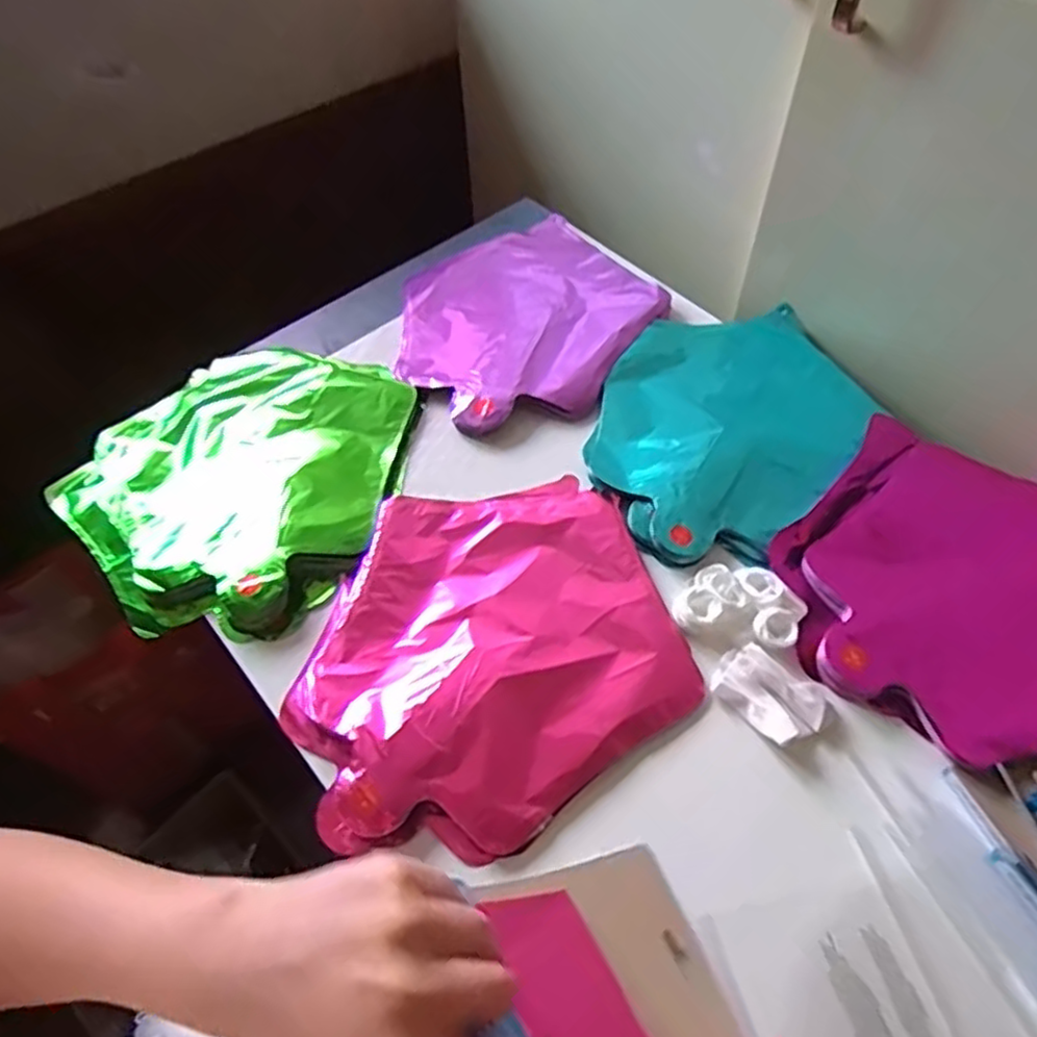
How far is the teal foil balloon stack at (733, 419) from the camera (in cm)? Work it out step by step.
Edges: (811, 339), (631, 534)
Real size ≈ 20.4 cm
Size in the image = √((811 − 631)² + (534 − 339)²) = 265 px
Focal length ≈ 730 px
Depth = focal length × real size ÷ size in the image = 730 × 20.4 ÷ 265 = 56.2 cm
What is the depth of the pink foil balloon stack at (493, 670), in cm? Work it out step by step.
Edges: (287, 691), (706, 691)
Real size ≈ 26.2 cm
Size in the image = 706 − 287 = 419 px
Depth = focal length × real size ÷ size in the image = 730 × 26.2 ÷ 419 = 45.6 cm
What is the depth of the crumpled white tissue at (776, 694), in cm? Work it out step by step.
Edges: (718, 662), (821, 729)
Real size ≈ 7.3 cm
Size in the image = √((821 − 718)² + (729 − 662)²) = 123 px
Depth = focal length × real size ÷ size in the image = 730 × 7.3 ÷ 123 = 43.3 cm
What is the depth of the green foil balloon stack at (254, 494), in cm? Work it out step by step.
Edges: (112, 593), (413, 388)
Real size ≈ 27.2 cm
Size in the image = √((413 − 112)² + (593 − 388)²) = 364 px
Depth = focal length × real size ÷ size in the image = 730 × 27.2 ÷ 364 = 54.5 cm
